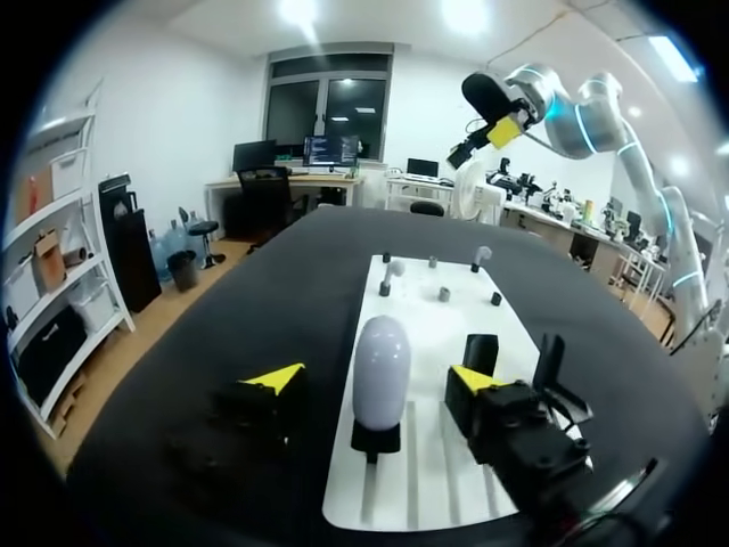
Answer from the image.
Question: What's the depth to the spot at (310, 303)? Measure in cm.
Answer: 22.3 cm

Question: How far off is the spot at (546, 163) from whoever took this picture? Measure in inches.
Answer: 83.1 in

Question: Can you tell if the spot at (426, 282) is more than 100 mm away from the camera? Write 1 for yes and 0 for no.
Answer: 1

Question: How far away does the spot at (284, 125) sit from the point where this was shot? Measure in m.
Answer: 2.506 m

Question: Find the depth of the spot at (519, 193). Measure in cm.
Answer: 155.3 cm

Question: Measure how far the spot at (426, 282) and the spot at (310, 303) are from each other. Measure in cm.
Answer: 12.9 cm

